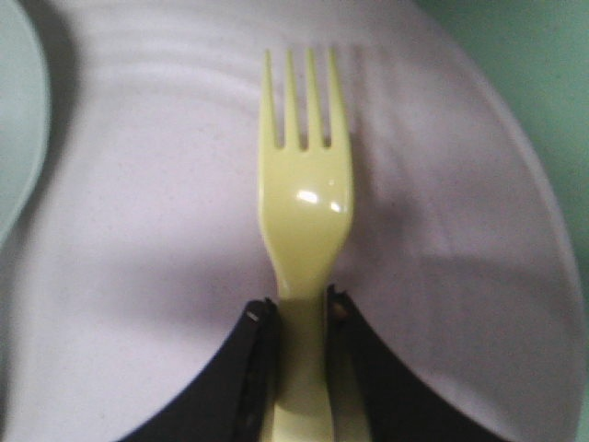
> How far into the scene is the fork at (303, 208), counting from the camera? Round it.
Maybe 4 in.
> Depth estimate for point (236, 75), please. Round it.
Approximately 5 in.
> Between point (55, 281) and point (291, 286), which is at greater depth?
That's point (55, 281).
